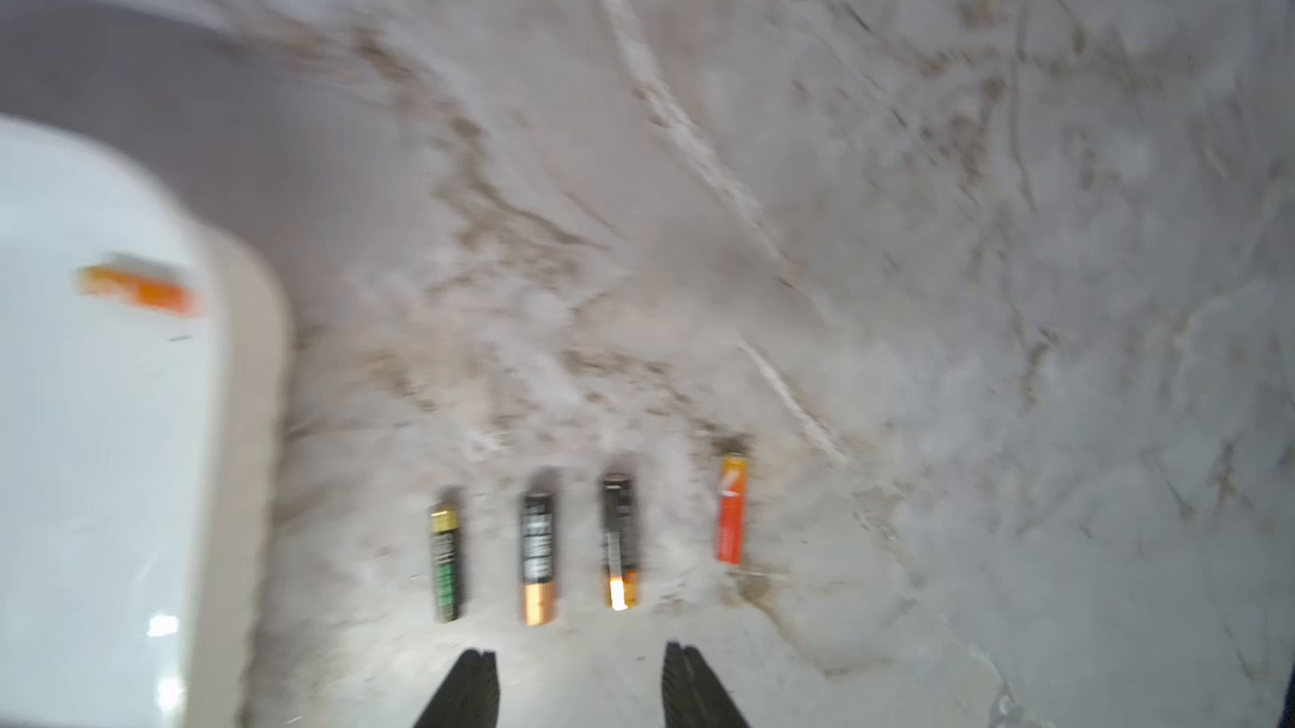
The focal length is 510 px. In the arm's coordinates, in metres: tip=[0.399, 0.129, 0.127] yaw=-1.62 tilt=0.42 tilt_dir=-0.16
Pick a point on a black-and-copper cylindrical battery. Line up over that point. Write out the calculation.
Black-and-copper cylindrical battery: pixel (539, 511)
Spot straight below the gripper: (571, 500)
Gap right in the image ~ -0.013 m
Gap up in the image ~ -0.002 m
Image right, in the arm's axes = (cos(yaw), sin(yaw)) = (cos(-1.62), sin(-1.62)) = (-0.049, -0.999)
Image up, in the arm's axes = (-sin(yaw), cos(yaw)) = (0.999, -0.049)
Move = gap right * image right + gap up * image up = -0.013 * (-0.049, -0.999) + (-0.002) * (0.999, -0.049) = (-0.001, 0.013) m
New position = tip + move = (0.399, 0.129) + (-0.001, 0.013) = (0.398, 0.142) m
Length of the move = sqrt((-0.001)**2 + 0.013**2) = 0.013 m
Lined up to begin with (within 0.02 m)? 0.013 < 0.02, so yes
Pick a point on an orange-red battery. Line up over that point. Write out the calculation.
Orange-red battery: pixel (735, 465)
Spot straight below the gripper: (571, 500)
Gap right in the image ~ 0.066 m
Gap up in the image ~ 0.015 m
Image right, in the arm's axes = (cos(yaw), sin(yaw)) = (cos(-1.62), sin(-1.62)) = (-0.049, -0.999)
Image up, in the arm's axes = (-sin(yaw), cos(yaw)) = (0.999, -0.049)
Move = gap right * image right + gap up * image up = 0.066 * (-0.049, -0.999) + 0.015 * (0.999, -0.049) = (0.012, -0.067) m
New position = tip + move = (0.399, 0.129) + (0.012, -0.067) = (0.411, 0.062) m
Length of the move = sqrt(0.012**2 + (-0.067)**2) = 0.068 m
Lined up to begin with (within 0.02 m)? 0.068 >= 0.02, so no
